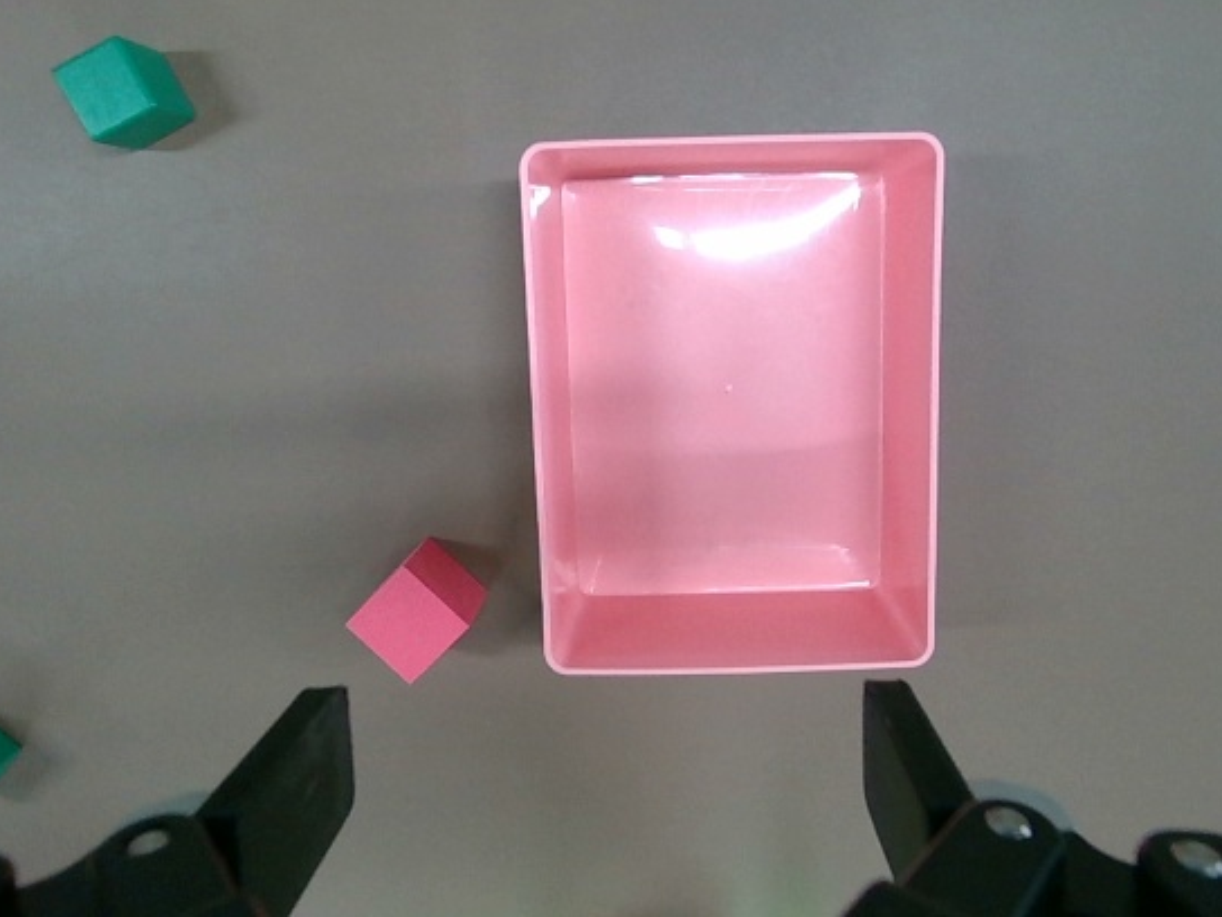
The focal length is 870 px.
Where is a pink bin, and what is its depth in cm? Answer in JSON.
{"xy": [733, 293], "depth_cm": 59.3}
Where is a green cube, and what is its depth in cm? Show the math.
Position in the image: (124, 91)
Endpoints: (80, 118), (172, 67)
Size in pixels = √((172 - 80)² + (118 - 67)²) = 105 px
True size ≈ 6.5 cm
Depth = focal length · true size / size in pixels = 870 · 6.5 / 105 = 53.9 cm
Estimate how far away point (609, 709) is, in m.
0.645
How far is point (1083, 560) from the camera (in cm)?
62.1
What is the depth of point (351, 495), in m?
0.623
